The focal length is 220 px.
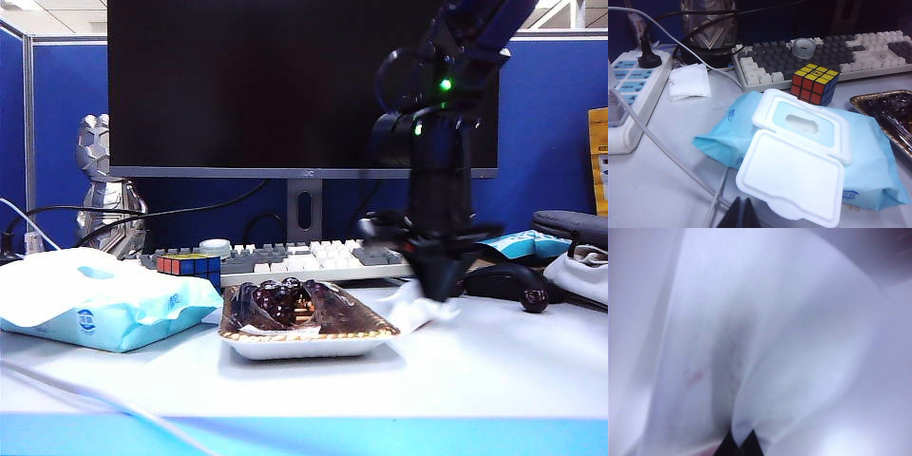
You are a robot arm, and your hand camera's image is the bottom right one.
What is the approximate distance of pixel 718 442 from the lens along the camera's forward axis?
0.106m
